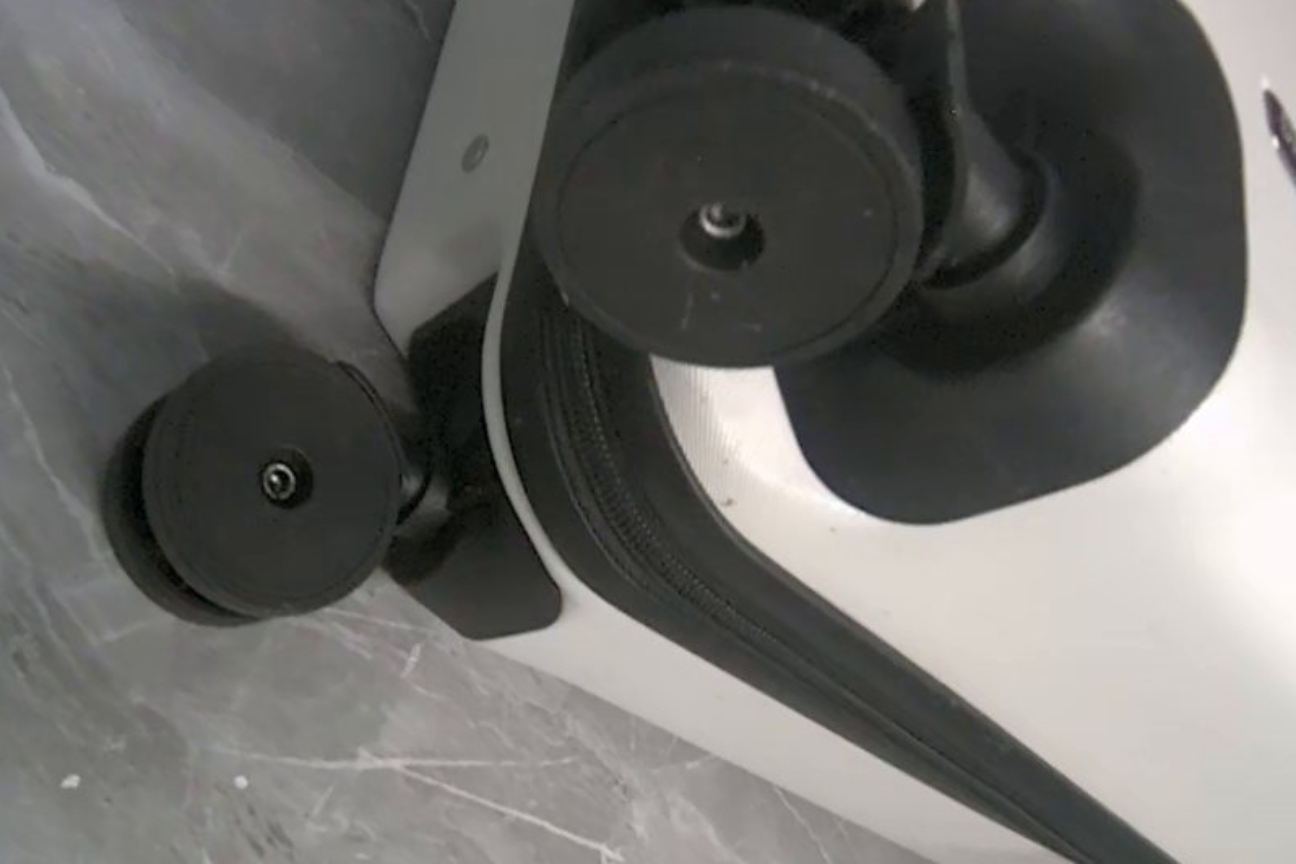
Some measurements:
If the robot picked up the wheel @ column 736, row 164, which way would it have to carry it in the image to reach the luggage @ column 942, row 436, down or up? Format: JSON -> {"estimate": "down"}
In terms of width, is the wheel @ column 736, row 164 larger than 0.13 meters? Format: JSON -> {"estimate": false}
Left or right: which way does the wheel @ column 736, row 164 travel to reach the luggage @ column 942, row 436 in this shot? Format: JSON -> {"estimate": "right"}
